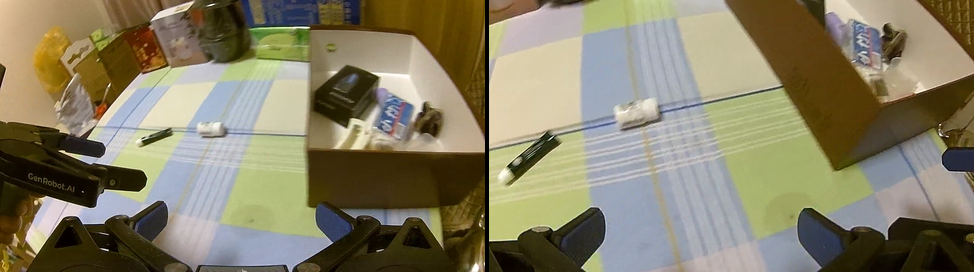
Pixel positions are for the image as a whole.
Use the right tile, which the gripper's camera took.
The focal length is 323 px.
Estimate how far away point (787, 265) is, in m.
0.278
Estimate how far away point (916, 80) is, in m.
0.426
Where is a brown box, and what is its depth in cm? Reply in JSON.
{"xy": [804, 61], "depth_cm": 34.2}
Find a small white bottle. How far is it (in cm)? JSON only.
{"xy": [637, 113], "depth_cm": 35.1}
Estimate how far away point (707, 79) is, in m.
0.410
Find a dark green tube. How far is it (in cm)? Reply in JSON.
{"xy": [529, 157], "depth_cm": 32.3}
